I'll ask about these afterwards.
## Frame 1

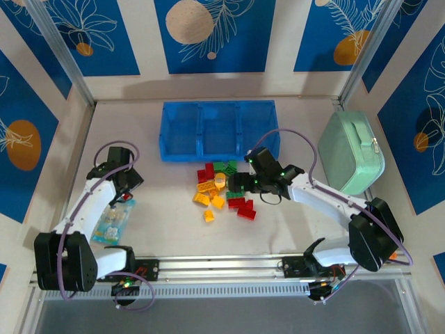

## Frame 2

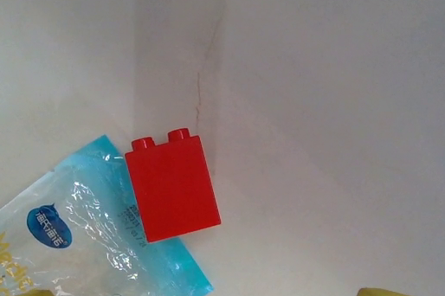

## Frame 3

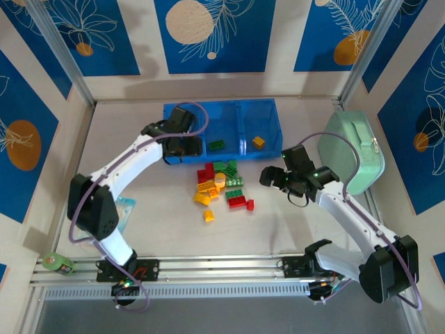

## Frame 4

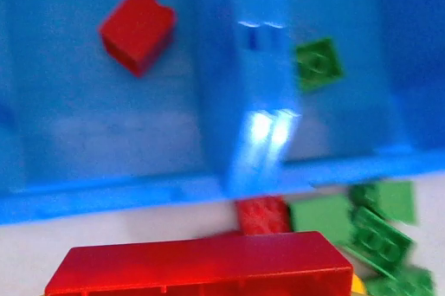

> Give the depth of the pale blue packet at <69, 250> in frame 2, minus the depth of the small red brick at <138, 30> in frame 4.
-5.0 cm.
